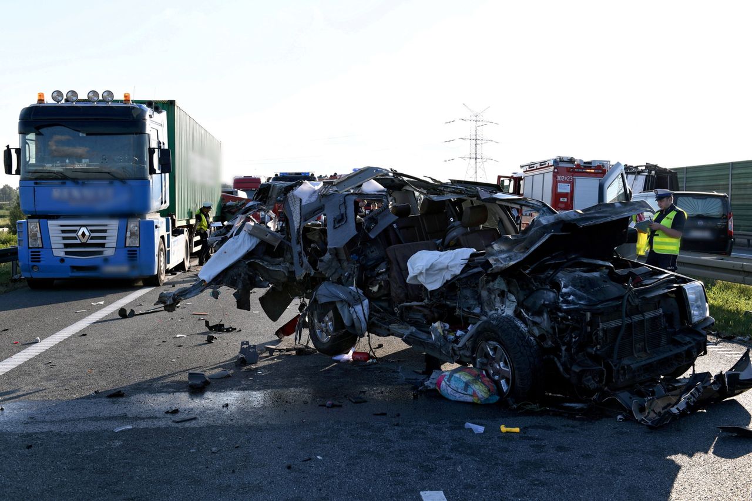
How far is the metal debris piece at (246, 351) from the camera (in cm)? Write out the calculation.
Edges: (247, 341), (247, 365)
Physical span ≈ 25.1 cm
Span in the image = 365 − 341 = 24 px
Focal length ≈ 660 px
Distance = focal length × physical span ÷ span in the image = 660 × 25.1 ÷ 24 = 690.2 cm
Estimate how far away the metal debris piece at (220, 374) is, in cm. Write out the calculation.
Edges: (207, 376), (231, 372)
Physical span ≈ 23.5 cm
Span in the image = √((231 − 207)² + (376 − 372)²) = 24 px
Distance = focal length × physical span ÷ span in the image = 660 × 23.5 ÷ 24 = 646.2 cm
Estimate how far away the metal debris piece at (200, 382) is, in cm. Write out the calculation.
Edges: (187, 382), (210, 382)
Physical span ≈ 20.3 cm
Span in the image = 210 − 187 = 23 px
Distance = focal length × physical span ÷ span in the image = 660 × 20.3 ÷ 23 = 582.5 cm
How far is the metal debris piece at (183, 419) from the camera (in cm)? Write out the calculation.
Edges: (174, 422), (197, 417)
Physical span ≈ 18.0 cm
Span in the image = √((197 − 174)² + (422 − 417)²) = 24 px
Distance = focal length × physical span ÷ span in the image = 660 × 18.0 ÷ 24 = 495.0 cm
